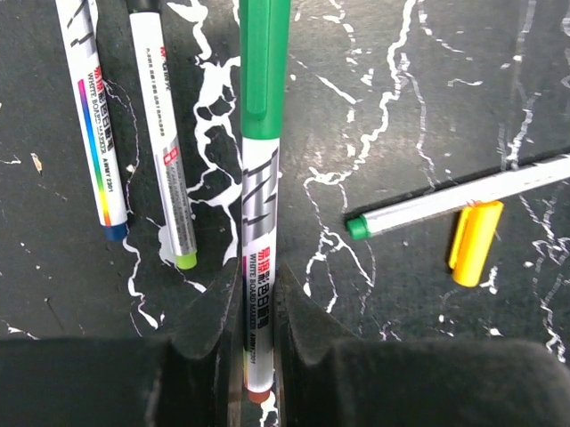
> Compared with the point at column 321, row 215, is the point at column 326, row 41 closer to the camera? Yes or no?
Yes
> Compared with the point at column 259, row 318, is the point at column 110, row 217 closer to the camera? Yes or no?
No
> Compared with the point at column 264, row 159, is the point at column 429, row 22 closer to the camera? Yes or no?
No
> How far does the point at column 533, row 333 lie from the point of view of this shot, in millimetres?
Approx. 217 mm
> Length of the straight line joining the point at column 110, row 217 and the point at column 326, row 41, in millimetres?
Approx. 108 mm
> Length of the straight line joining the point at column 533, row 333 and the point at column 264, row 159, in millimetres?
Approx. 200 mm
